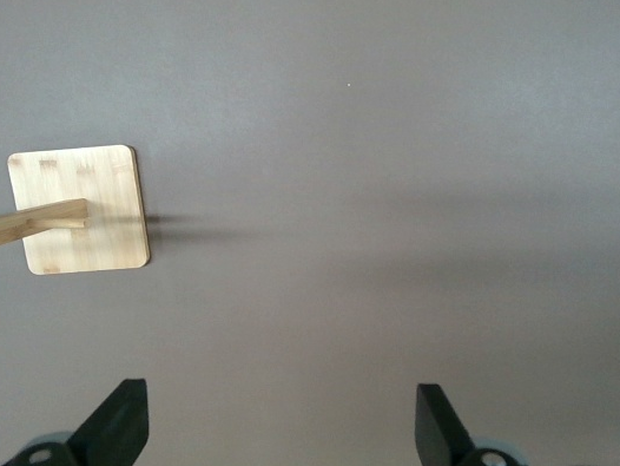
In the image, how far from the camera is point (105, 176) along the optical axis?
0.588 metres

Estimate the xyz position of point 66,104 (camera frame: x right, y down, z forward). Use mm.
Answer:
(-310, -164, 580)

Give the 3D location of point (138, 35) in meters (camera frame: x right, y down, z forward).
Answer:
(-0.213, -0.244, 0.565)

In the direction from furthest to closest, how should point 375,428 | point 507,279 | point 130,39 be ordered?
point 375,428, point 507,279, point 130,39

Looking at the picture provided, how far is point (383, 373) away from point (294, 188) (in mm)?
292

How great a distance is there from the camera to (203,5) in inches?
22.03

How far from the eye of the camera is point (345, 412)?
0.659 m

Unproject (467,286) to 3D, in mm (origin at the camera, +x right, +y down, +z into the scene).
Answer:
(216, 73, 625)

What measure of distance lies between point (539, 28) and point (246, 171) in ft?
1.339

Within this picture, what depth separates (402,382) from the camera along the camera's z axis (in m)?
0.651

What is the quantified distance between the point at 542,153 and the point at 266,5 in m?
0.399

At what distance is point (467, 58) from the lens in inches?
22.51

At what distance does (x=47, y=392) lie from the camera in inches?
25.71

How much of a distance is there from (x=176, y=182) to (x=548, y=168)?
489 millimetres

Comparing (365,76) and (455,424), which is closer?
(455,424)

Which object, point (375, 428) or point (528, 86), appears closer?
point (528, 86)

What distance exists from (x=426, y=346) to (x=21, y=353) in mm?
572

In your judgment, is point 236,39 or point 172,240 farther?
point 172,240

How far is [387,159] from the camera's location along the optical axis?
594mm

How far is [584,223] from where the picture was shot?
610mm

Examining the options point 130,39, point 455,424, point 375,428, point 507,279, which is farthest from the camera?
point 375,428

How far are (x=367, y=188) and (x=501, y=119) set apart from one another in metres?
0.193

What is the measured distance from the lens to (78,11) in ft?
1.838
